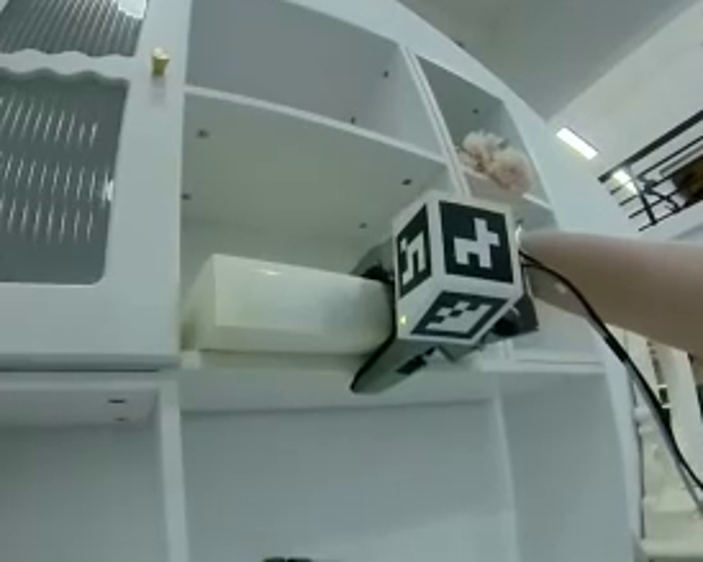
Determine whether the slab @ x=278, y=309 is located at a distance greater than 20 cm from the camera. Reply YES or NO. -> YES.
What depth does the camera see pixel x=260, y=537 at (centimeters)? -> Around 43.2 cm.
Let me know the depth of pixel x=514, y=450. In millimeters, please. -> The depth is 714 mm.
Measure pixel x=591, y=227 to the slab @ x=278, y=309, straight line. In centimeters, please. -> Approximately 164.4 cm.
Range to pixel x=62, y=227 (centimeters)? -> It's roughly 25.6 cm from the lens.
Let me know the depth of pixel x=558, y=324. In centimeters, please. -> 67.9 cm or so.
